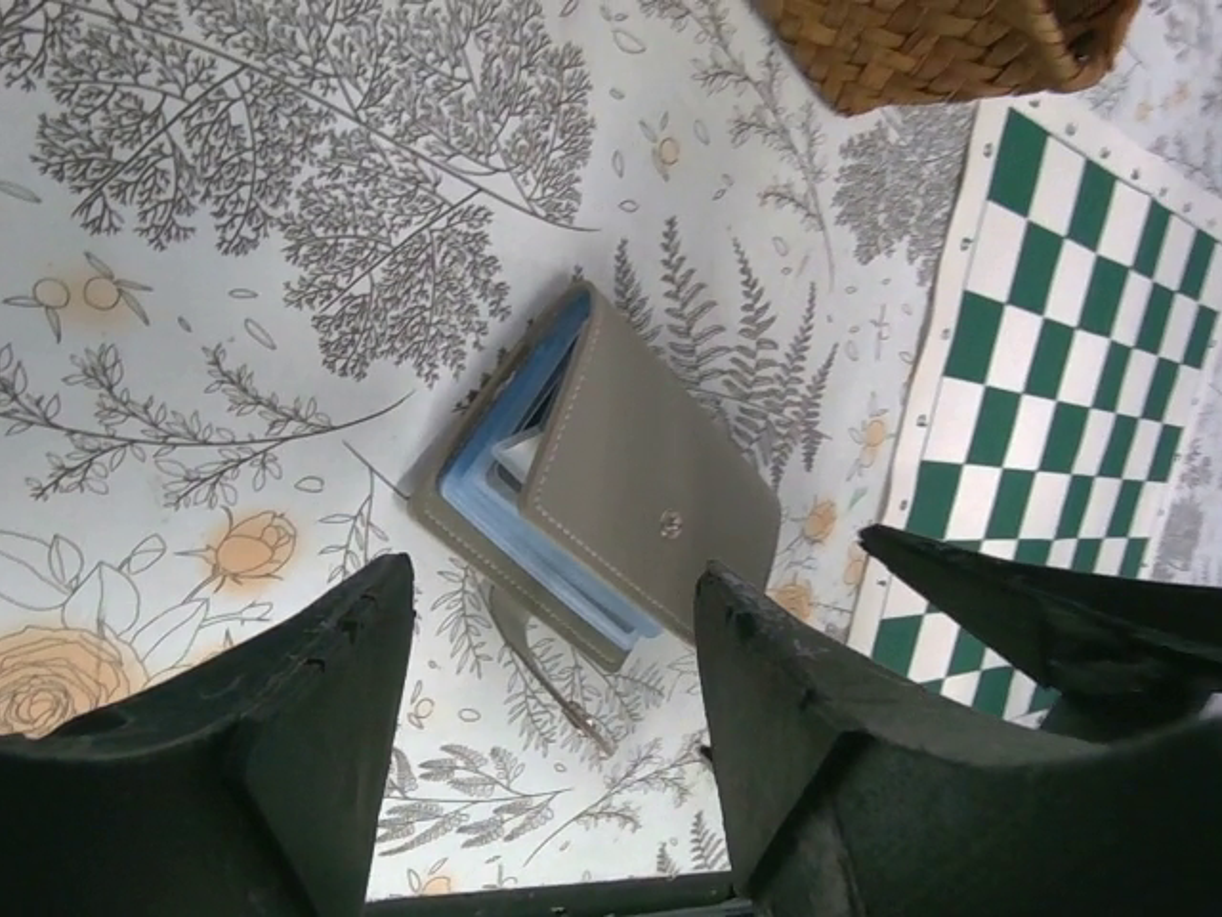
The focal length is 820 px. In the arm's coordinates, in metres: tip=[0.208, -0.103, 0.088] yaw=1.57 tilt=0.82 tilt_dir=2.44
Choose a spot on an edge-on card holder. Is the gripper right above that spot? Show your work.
Edge-on card holder: at (589, 491)
Spot straight below the gripper: (374, 469)
Error right in the picture ~ 0.043 m
Error up in the picture ~ -0.004 m
Picture right, in the arm's axes = (cos(yaw), sin(yaw)) = (cos(1.57), sin(1.57)) = (0.001, 1.000)
Picture up, in the arm's axes = (-sin(yaw), cos(yaw)) = (-1.000, 0.001)
Move = error right * picture right + error up * picture up = 0.043 * (0.001, 1.000) + (-0.004) * (-1.000, 0.001) = (0.004, 0.043) m
New position = tip + move = (0.208, -0.103) + (0.004, 0.043) = (0.212, -0.060) m
Length of the move = sqrt(0.004**2 + 0.043**2) = 0.043 m
Lined up (within 0.02 m)? 0.043 >= 0.02, so no
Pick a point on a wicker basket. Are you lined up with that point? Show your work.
Wicker basket: at (886, 52)
Spot straight below the gripper: (374, 469)
Error right in the picture ~ 0.148 m
Error up in the picture ~ 0.111 m
Picture right, in the arm's axes = (cos(yaw), sin(yaw)) = (cos(1.57), sin(1.57)) = (0.001, 1.000)
Picture up, in the arm's axes = (-sin(yaw), cos(yaw)) = (-1.000, 0.001)
Move = error right * picture right + error up * picture up = 0.148 * (0.001, 1.000) + 0.111 * (-1.000, 0.001) = (-0.111, 0.148) m
New position = tip + move = (0.208, -0.103) + (-0.111, 0.148) = (0.097, 0.045) m
Length of the move = sqrt((-0.111)**2 + 0.148**2) = 0.185 m
Lined up (within 0.02 m)? 0.185 >= 0.02, so no
